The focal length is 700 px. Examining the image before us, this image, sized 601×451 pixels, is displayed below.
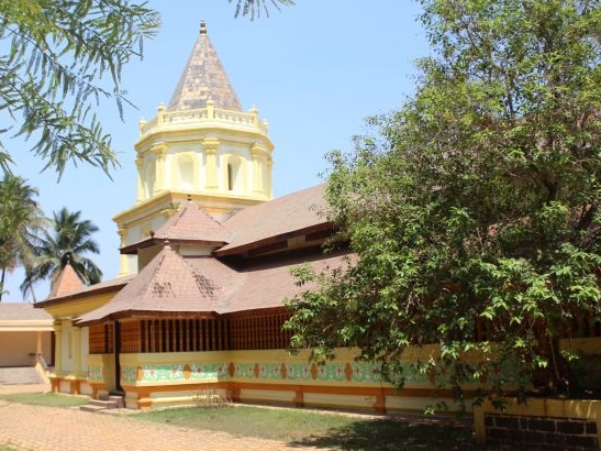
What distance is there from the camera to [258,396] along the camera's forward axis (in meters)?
17.1

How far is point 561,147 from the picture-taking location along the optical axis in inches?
343

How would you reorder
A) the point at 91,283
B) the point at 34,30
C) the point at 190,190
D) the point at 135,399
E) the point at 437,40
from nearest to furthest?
the point at 34,30 < the point at 437,40 < the point at 135,399 < the point at 190,190 < the point at 91,283

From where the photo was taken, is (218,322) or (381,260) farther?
(218,322)

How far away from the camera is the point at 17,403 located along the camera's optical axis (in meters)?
22.3

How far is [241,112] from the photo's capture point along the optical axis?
1101 inches

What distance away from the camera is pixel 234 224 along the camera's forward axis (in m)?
23.1

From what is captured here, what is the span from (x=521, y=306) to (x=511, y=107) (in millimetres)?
2752

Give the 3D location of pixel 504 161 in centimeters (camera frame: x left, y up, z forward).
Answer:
(-261, 82, 899)

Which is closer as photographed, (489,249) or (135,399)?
(489,249)

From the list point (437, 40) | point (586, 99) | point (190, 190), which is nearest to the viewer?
point (586, 99)

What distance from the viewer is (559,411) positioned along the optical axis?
29.4 ft

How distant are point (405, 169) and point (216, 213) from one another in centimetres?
1661

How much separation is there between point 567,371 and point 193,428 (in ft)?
23.3

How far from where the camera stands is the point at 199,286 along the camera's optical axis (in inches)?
713

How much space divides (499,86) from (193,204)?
1430 centimetres

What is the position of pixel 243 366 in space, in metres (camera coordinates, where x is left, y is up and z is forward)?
(1.45, -3.56, 17.60)

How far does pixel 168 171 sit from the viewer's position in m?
27.2

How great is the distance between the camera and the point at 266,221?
20.9m

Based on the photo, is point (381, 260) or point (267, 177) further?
point (267, 177)

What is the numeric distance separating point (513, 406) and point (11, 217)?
7.77 m

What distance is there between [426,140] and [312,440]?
510 centimetres

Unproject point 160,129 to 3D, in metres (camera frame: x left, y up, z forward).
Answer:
(5.47, 3.76, 27.12)
